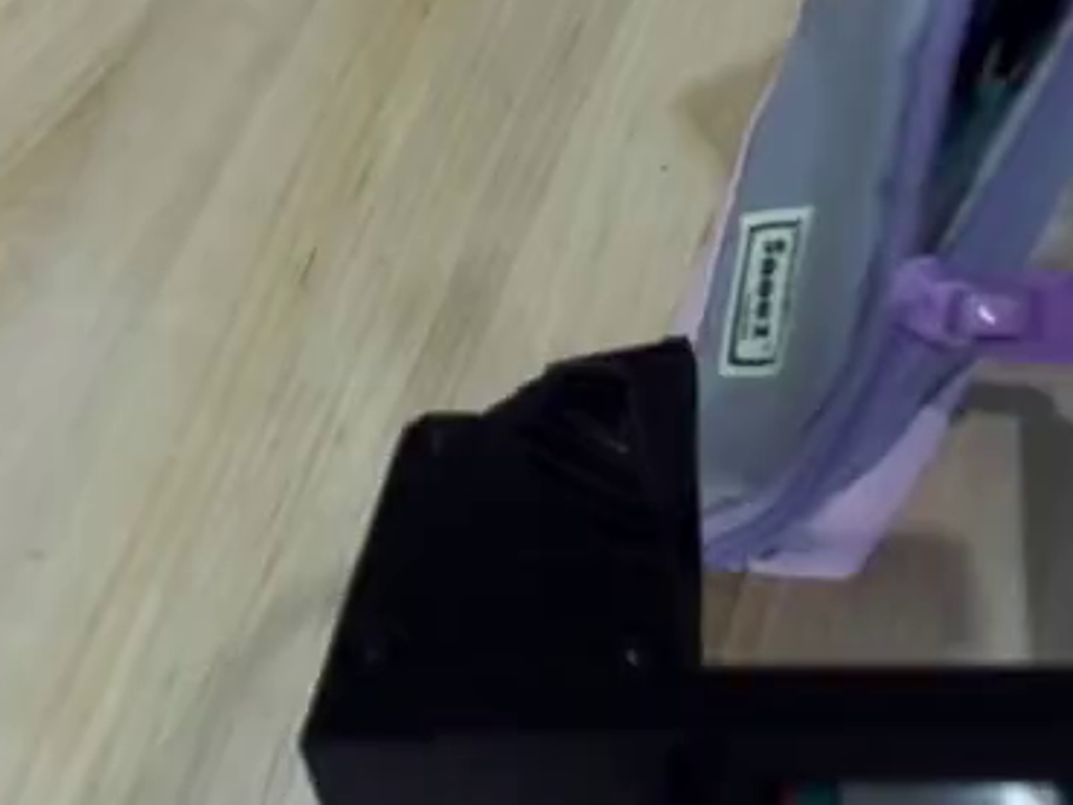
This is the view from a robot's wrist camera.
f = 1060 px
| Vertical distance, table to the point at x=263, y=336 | 0mm |
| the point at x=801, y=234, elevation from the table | 68mm |
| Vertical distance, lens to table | 290mm |
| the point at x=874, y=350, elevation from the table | 90mm |
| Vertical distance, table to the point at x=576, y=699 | 193mm |
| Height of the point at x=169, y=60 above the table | 0mm |
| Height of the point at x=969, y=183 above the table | 92mm |
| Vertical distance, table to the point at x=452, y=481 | 170mm |
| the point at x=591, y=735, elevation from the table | 196mm |
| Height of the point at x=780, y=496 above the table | 63mm |
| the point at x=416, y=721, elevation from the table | 193mm |
